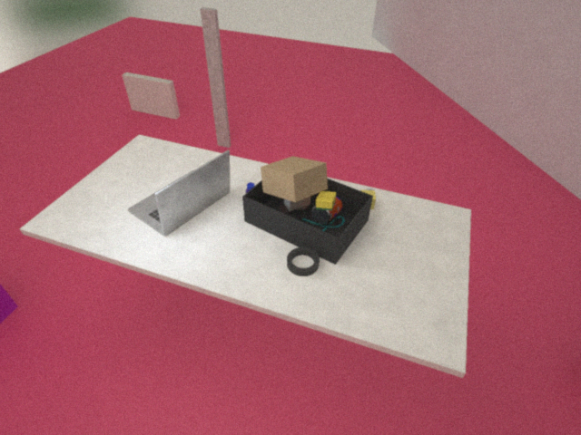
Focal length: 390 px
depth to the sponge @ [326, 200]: 1.31 meters
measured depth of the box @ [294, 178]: 1.25 meters
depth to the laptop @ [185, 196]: 1.35 meters
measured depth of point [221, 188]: 1.50 meters
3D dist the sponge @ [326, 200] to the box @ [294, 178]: 0.14 meters
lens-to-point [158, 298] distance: 2.30 meters
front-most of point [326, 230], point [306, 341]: point [326, 230]
